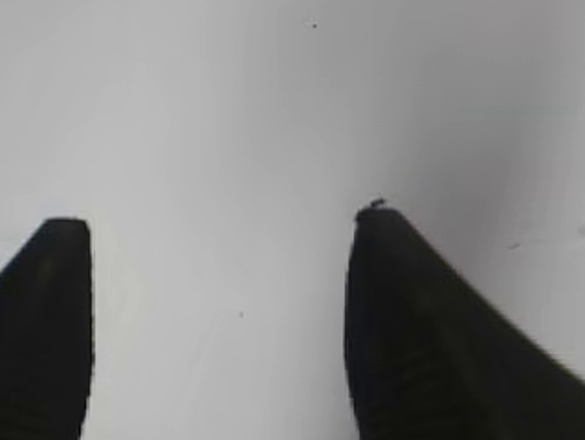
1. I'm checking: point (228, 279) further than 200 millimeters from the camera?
Yes.
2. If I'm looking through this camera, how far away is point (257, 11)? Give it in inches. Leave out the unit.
15
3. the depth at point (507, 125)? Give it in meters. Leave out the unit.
0.39
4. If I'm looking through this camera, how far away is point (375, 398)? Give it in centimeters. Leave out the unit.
11
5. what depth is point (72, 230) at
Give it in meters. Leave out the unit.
0.11
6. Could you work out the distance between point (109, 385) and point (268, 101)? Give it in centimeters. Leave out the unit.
14
